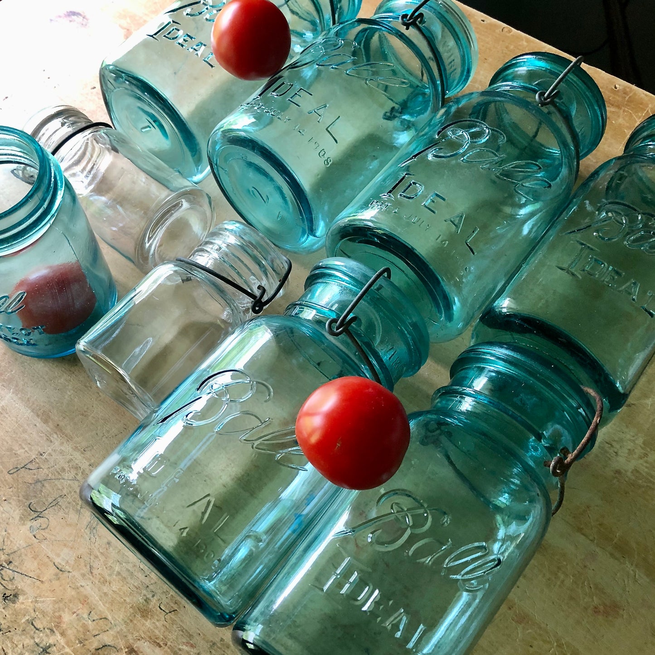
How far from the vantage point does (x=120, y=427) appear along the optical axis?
0.56 m

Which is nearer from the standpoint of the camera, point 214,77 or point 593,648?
point 593,648

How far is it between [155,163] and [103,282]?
13 cm

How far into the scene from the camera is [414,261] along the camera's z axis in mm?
490

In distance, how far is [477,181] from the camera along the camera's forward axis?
529 millimetres

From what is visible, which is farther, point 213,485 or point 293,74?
point 293,74

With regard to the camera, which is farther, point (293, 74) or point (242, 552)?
point (293, 74)

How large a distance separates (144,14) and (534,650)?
0.77 metres

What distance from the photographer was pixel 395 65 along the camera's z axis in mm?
604

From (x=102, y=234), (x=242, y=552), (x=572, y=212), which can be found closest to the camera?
(x=242, y=552)

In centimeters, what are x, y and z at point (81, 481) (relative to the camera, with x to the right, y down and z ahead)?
(-20, 13, 54)

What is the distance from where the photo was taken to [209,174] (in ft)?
2.24

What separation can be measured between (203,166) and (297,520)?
378 millimetres

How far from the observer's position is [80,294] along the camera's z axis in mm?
569

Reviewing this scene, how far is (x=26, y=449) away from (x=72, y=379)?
0.23 ft

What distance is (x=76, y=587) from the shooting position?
19.7 inches

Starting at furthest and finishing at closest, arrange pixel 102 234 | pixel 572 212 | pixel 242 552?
pixel 102 234
pixel 572 212
pixel 242 552

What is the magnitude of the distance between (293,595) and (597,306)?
0.97 ft

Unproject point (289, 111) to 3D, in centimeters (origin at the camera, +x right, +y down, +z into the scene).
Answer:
(-3, -19, 56)

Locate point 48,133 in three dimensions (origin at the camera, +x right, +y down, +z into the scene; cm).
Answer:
(-27, -19, 63)

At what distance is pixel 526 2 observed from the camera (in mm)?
1374

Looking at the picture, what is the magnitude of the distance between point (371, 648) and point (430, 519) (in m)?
0.09

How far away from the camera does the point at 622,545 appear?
0.52m
